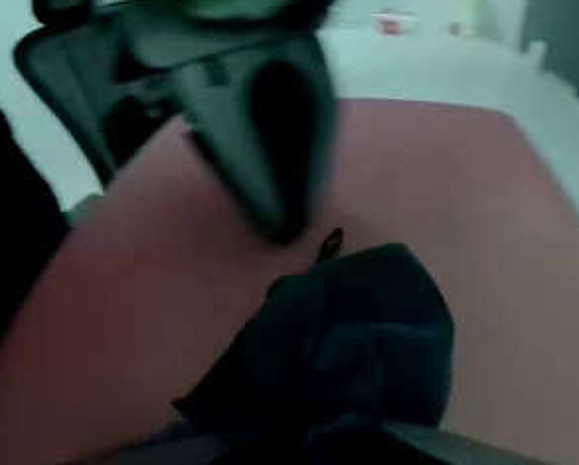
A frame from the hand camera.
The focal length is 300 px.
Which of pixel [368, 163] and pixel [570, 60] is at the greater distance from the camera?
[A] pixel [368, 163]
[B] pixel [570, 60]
[B] pixel [570, 60]
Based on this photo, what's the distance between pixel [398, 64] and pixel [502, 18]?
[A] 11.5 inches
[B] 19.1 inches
[B] 19.1 inches
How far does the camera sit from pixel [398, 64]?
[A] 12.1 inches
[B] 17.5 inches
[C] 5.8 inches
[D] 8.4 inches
[B] 17.5 inches
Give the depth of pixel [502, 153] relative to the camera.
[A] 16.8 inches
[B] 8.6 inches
[B] 8.6 inches
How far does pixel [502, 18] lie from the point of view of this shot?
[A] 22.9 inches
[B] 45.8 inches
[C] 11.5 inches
[A] 22.9 inches
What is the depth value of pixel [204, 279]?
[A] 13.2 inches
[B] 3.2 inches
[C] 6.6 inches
[C] 6.6 inches
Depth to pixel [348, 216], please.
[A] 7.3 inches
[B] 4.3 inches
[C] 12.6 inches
[A] 7.3 inches
